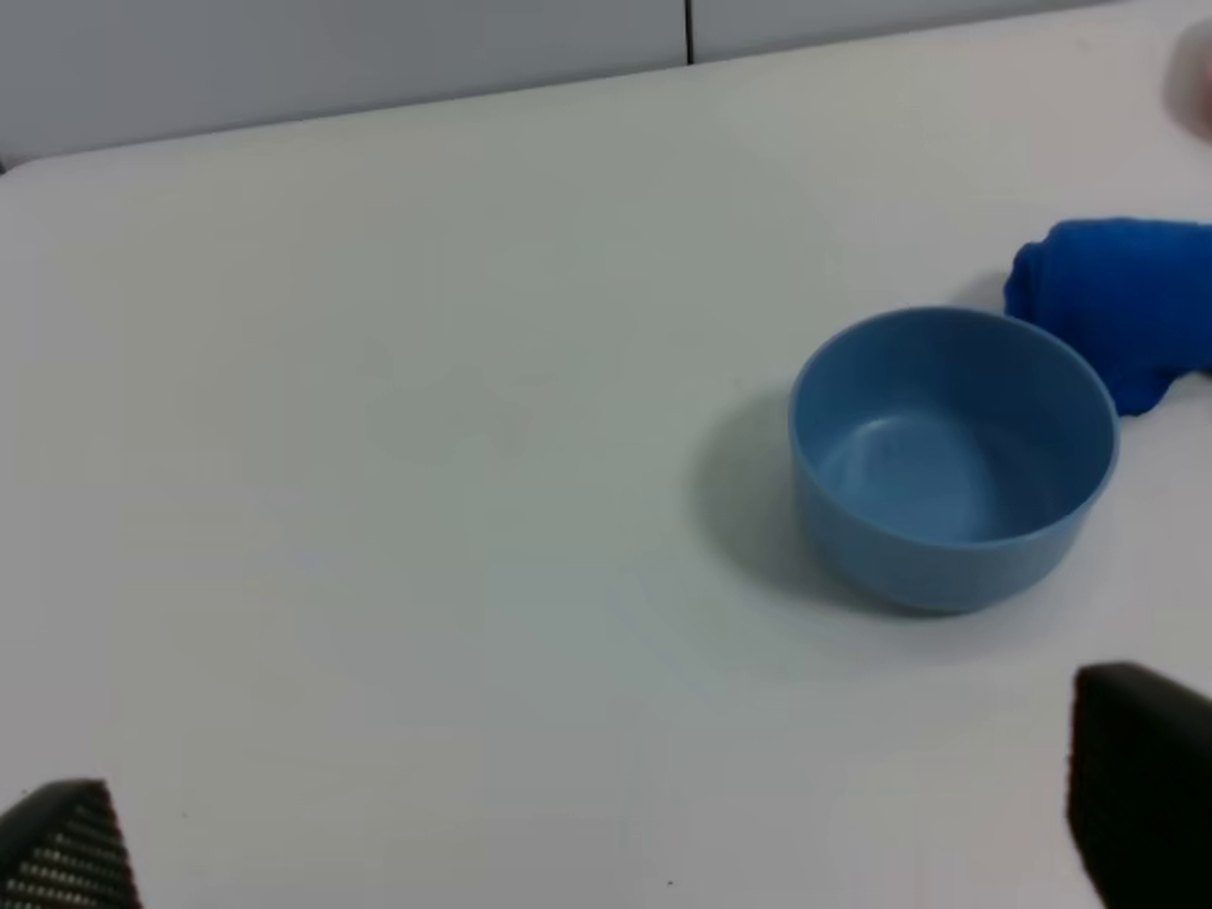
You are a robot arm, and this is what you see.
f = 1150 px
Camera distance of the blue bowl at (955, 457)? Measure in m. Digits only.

0.460

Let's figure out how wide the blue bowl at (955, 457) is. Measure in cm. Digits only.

10.7

